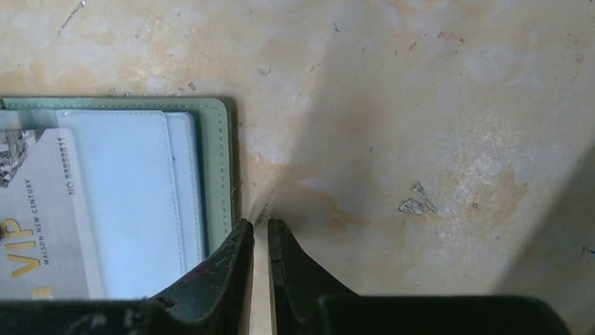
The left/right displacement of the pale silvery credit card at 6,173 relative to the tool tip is 10.5 centimetres left.
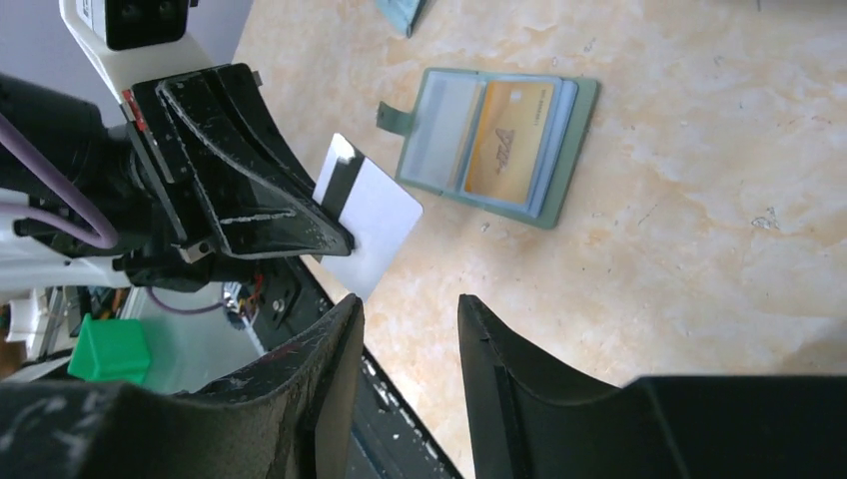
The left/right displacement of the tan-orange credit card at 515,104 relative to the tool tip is 7.1 centimetres right.
